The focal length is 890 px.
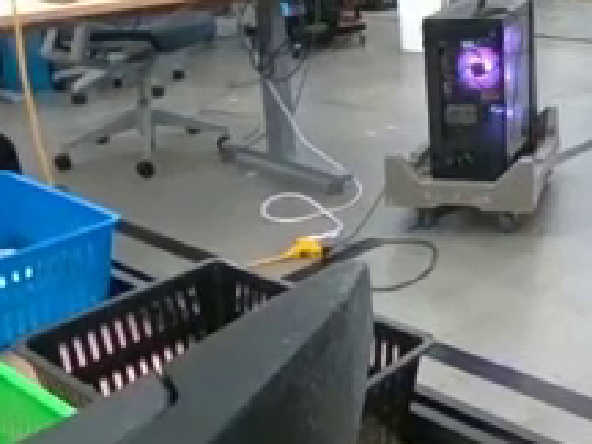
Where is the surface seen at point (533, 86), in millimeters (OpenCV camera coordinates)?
(711, -407, 2584)

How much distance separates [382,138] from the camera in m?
3.167

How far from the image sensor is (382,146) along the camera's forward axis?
3.101 m

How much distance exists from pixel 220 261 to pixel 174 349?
4.9cm

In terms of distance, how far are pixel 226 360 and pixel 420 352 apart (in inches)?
12.41

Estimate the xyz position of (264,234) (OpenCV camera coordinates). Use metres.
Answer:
(-0.074, 0.031, 2.573)

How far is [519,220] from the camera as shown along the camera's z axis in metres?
2.440

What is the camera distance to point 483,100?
239.8 cm

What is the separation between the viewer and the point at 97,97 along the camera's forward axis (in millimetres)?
3826

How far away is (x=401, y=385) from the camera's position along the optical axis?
1.259 ft

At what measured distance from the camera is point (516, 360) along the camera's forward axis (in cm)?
180.4

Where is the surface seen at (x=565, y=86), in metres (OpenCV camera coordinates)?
(1.110, -0.557, 3.519)

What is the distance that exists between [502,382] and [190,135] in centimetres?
204.7

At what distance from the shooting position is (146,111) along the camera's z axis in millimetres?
3351

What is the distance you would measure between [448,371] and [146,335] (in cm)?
142.5

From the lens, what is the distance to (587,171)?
2736mm
